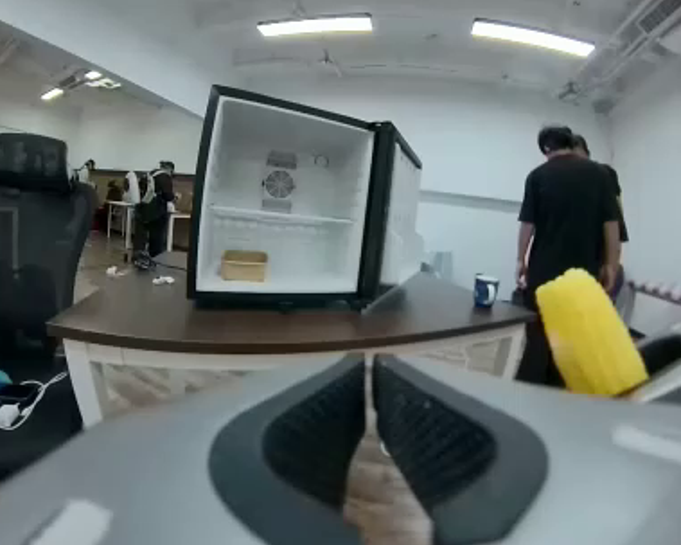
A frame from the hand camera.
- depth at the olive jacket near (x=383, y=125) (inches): not found
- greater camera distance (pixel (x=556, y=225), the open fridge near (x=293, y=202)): pixel (x=556, y=225)
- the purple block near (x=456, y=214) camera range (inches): can't see any purple block
